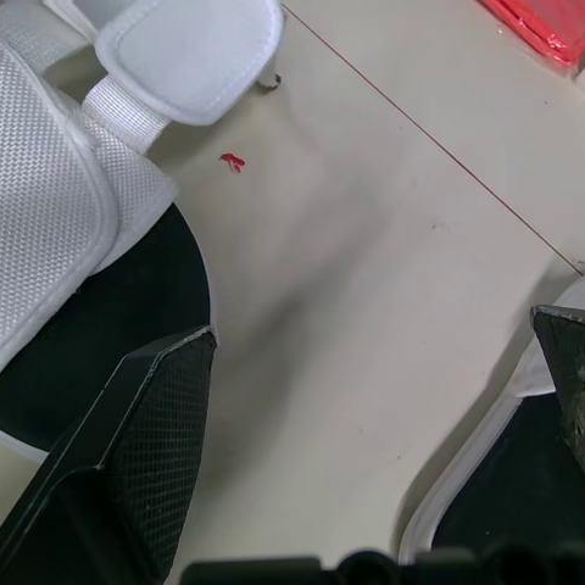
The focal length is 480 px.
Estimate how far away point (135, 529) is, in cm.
6.4
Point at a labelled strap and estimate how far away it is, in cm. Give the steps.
Location: (132, 121)
Endpoints: (111, 131), (135, 99)
Span in the image = √((135 − 111)² + (131 − 99)²) = 40 px
True span ≈ 1.3 cm
Distance = focal length × true span / span in the image = 480 × 1.3 / 40 = 15.6 cm
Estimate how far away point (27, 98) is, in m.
0.131
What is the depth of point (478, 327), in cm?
27.1
